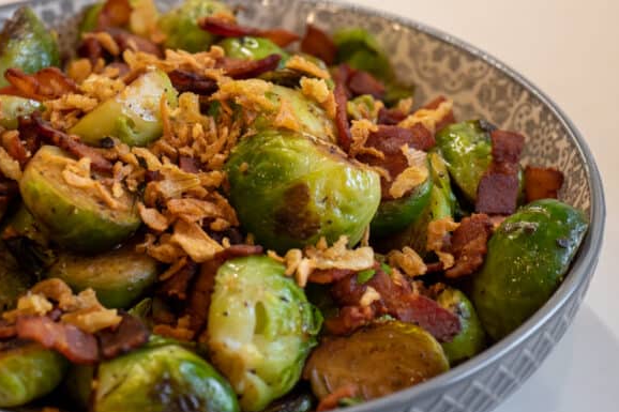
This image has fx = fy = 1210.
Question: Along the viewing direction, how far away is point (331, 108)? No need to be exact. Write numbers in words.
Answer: thirty-four centimetres

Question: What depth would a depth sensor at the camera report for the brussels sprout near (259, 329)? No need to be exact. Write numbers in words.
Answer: twenty-eight centimetres

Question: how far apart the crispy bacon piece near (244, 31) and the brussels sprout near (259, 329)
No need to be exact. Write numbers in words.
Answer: fourteen centimetres

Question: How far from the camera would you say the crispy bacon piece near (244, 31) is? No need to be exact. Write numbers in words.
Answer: forty centimetres

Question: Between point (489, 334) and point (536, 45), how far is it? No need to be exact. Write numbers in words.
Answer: twenty-five centimetres

